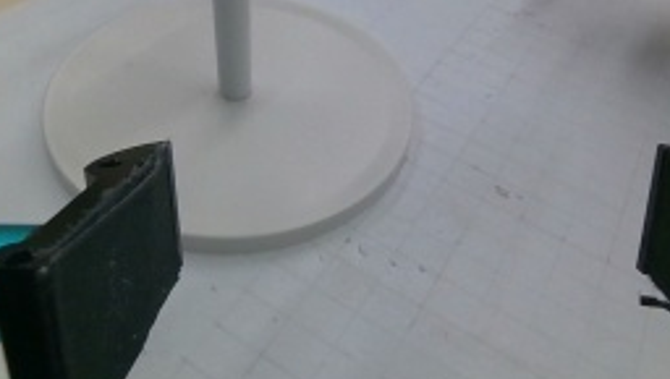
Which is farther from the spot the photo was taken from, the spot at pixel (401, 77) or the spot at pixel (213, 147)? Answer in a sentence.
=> The spot at pixel (401, 77), it's more distant.
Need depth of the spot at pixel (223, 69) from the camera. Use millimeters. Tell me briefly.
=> Roughly 313 mm from the viewpoint.
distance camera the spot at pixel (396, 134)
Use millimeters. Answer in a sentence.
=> I'd estimate 324 mm.
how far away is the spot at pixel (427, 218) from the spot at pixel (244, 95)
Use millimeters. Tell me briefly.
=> Around 126 mm.
